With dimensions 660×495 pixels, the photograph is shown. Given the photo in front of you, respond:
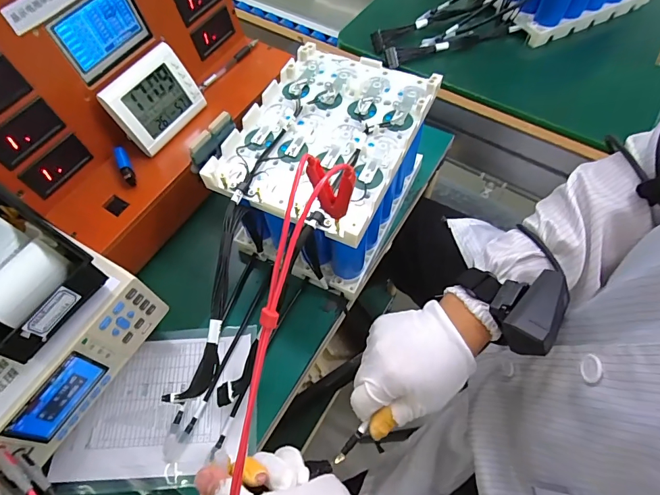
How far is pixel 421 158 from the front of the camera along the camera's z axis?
0.566 metres

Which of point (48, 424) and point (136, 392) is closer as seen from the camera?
point (48, 424)

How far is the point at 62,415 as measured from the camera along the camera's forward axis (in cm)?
36.4

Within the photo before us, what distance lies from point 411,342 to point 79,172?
1.444 feet

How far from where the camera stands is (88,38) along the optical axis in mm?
434

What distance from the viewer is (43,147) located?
16.96 inches

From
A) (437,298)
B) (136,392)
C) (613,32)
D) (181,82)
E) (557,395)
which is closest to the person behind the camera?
(557,395)

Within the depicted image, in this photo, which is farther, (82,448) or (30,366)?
(82,448)

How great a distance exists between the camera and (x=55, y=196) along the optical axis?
1.500 feet

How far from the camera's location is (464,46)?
692 mm

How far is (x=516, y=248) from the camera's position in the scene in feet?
1.204

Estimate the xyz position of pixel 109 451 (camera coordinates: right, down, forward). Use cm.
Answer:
(-23.9, 22.1, 41.4)

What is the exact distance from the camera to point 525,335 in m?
0.303

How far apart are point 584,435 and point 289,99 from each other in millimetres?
411

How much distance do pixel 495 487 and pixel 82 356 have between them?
1.336 ft

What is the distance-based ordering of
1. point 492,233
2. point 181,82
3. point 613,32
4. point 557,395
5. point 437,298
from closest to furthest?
point 557,395, point 437,298, point 181,82, point 492,233, point 613,32

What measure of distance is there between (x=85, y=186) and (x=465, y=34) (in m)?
0.616

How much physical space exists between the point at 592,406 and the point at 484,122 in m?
0.452

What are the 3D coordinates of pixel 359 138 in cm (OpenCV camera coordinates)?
(3.0, -11.7, 42.4)

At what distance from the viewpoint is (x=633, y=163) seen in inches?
14.05

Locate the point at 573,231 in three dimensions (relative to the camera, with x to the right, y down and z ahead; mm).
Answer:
(209, -13, 352)

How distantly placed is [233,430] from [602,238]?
393mm

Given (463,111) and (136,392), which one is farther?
(463,111)
